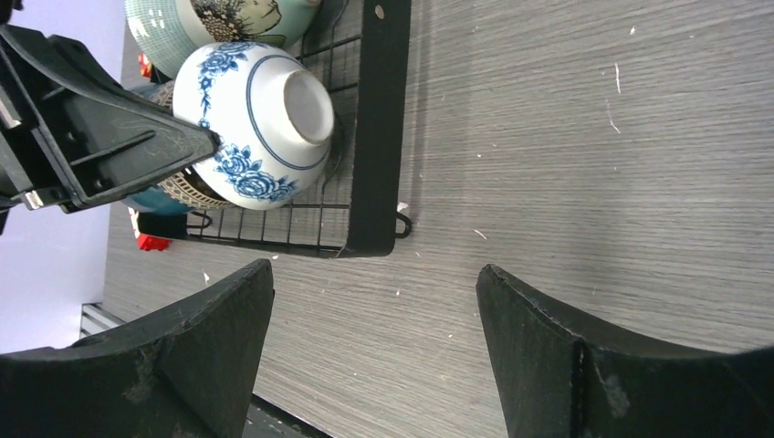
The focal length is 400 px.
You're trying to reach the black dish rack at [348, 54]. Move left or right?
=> Left
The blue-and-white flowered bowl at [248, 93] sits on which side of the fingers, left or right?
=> Left
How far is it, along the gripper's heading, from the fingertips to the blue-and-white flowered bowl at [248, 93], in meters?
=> Roughly 0.12 meters
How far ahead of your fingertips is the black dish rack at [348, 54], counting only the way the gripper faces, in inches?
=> Roughly 9 inches
